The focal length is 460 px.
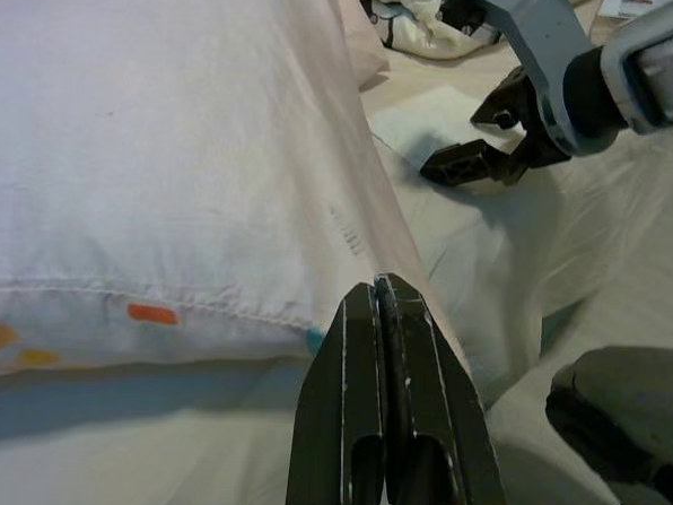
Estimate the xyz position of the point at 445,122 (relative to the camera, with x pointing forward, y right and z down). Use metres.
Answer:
(0.376, 0.089, -0.106)

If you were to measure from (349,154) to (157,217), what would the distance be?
0.106 m

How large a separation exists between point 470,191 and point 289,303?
20.4cm

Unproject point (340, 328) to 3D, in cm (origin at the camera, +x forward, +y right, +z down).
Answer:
(8.6, 0.1, 1.4)

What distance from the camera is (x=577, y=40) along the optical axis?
245mm

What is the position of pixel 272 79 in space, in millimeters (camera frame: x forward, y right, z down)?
(219, -30, -82)

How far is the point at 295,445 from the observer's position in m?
0.068

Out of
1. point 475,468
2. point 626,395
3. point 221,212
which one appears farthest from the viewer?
point 626,395

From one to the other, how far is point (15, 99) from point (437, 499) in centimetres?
19.4

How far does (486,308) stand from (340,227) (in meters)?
0.171

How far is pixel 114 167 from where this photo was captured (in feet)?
0.540

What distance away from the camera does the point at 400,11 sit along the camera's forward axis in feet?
1.553

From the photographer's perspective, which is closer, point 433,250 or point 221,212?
point 221,212

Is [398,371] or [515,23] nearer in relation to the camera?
[398,371]

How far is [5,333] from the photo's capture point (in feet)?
0.512

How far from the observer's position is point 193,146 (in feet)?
0.583

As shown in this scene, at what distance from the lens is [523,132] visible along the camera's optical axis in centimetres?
35.4

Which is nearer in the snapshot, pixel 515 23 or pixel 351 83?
pixel 515 23

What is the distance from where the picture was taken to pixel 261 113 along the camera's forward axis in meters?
0.203

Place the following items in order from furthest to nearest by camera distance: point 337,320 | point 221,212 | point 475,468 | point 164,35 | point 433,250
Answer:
point 433,250
point 164,35
point 221,212
point 337,320
point 475,468

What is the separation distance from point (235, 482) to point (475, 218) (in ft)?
0.701

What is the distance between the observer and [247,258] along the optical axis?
0.536ft
